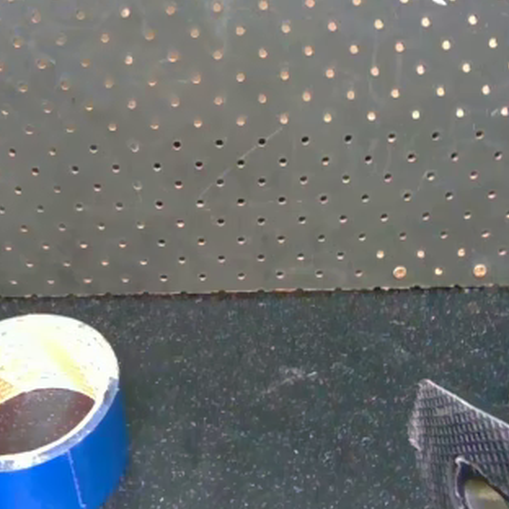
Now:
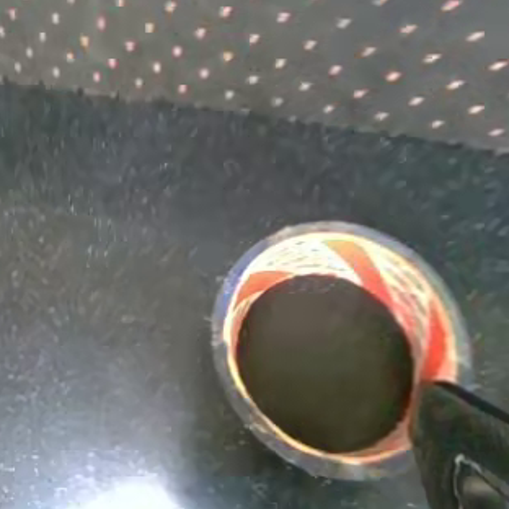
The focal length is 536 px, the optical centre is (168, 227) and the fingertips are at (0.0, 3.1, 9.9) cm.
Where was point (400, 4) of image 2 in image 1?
[70, 190]
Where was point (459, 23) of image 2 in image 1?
[107, 200]
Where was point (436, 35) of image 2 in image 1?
[97, 210]
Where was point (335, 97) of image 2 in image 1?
[52, 270]
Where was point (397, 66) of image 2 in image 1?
[83, 236]
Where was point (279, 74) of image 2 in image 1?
[9, 257]
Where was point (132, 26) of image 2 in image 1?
out of view
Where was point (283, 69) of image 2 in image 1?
[11, 252]
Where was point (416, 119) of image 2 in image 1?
[111, 278]
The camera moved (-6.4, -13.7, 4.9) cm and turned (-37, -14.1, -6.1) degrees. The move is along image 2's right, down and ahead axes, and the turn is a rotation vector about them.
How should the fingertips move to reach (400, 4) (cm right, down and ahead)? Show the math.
Same point in image 1: (70, 190)
Lens distortion: small
With the camera's turn undone = (70, 190) rotated by (37, 14.1, 6.1) degrees = (227, -242)
Parallax in y = -242 - 4 = -246 px
Pixels from centre = -242 - 227 = -469 px
Depth = (focal length · move down - pixels from centre · move ahead) / parallax = (536 · (-13.7) - (-469) · 4.9) / (-246) = (-7343.2 - (-2298.1)) / (-246) = -5045.1 / (-246) = 20.5 cm
Right of the camera = (x - centre x) · depth / focal length = (400 - 168) · 20.5 / 536 = 8.9 cm
Down from the camera = (y - centre y) · depth / focal length = (4 - 227) · 20.5 / 536 = -8.5 cm
From the fingertips = (right, down, depth) - fingertips = (8.9, -8.5, 20.5) - (0.0, 3.1, 9.9) = (8.9, -11.6, 10.6) cm
Would closing now pinch that exact spot? no
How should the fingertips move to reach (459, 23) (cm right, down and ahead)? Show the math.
Same point in image 1: (107, 200)
Lens distortion: small
With the camera's turn undone = (107, 200) rotated by (37, 14.1, 6.1) degrees = (274, -224)
Parallax in y = -224 - 23 = -247 px
Pixels from centre = -224 - 227 = -451 px
Depth = (focal length · move down - pixels from centre · move ahead) / parallax = (536 · (-13.7) - (-451) · 4.9) / (-247) = (-7343.2 - (-2209.9)) / (-247) = -5133.3 / (-247) = 20.8 cm
Right of the camera = (x - centre x) · depth / focal length = (459 - 168) · 20.8 / 536 = 11.3 cm
Down from the camera = (y - centre y) · depth / focal length = (23 - 227) · 20.8 / 536 = -7.9 cm
From the fingertips = (right, down, depth) - fingertips = (11.3, -7.9, 20.8) - (0.0, 3.1, 9.9) = (11.3, -11.0, 10.9) cm
Would closing now pinch that exact spot? no
